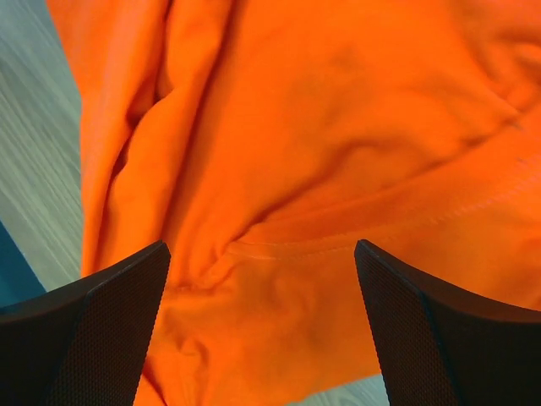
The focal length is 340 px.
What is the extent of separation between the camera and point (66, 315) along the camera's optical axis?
0.250 feet

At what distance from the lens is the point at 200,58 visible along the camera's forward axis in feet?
0.645

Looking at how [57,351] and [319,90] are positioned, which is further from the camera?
[319,90]

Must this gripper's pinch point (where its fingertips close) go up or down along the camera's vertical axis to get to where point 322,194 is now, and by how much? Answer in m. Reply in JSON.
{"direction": "up", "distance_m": 0.026}

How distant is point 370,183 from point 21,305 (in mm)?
164

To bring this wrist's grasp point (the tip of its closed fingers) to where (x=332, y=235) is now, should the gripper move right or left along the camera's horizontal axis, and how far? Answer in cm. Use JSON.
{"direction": "right", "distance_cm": 4.1}

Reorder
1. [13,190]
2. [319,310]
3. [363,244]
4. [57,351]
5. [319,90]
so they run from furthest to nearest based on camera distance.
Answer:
[13,190] → [319,310] → [319,90] → [363,244] → [57,351]

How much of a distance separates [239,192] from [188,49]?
0.298ft

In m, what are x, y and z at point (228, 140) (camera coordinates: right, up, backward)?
(-0.028, 0.042, -0.215)

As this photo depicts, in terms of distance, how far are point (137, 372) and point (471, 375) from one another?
103mm

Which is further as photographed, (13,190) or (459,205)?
(13,190)

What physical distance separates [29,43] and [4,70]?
0.037 m

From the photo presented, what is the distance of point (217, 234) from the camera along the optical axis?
22.9 centimetres

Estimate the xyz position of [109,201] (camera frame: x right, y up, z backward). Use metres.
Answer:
(-0.113, 0.003, -0.231)

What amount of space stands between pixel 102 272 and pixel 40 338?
0.039 meters

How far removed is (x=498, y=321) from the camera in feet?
0.189

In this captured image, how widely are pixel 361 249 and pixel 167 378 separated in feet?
0.659

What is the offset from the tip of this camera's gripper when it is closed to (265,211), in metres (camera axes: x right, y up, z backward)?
(0.001, 0.015, -0.066)

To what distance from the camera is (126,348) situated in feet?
0.350

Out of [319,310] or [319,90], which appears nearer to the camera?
[319,90]

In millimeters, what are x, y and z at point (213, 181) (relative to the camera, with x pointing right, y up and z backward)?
(-39, 16, -223)

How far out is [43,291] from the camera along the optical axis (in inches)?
12.02

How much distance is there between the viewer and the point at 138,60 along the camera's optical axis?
7.79 inches

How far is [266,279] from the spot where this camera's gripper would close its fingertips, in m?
0.077

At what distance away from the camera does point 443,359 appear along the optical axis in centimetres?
7.3

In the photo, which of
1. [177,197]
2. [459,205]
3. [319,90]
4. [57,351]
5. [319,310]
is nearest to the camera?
[57,351]

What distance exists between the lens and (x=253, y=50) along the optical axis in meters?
0.200
